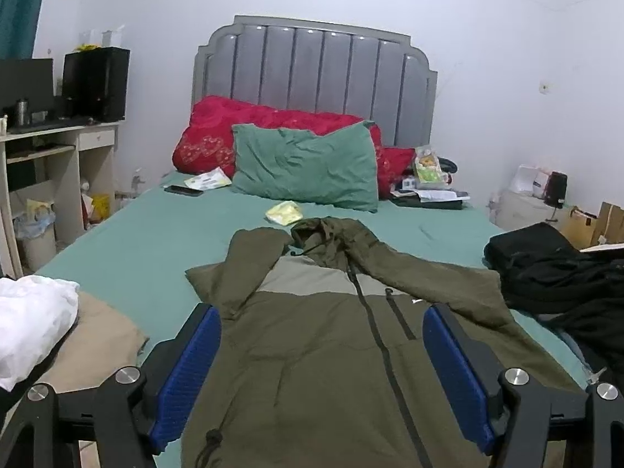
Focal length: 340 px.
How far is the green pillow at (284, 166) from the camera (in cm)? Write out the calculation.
Physical span: about 59.4 cm
Opposite edges: (235, 167), (376, 166)
Span in the image = sqrt((376 - 235)^2 + (167 - 166)^2) = 141 px
Depth = focal length * physical span / span in the image = 340 * 59.4 / 141 = 143.2 cm
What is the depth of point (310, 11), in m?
1.71
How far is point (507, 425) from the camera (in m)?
0.06
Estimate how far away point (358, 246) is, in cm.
82.7
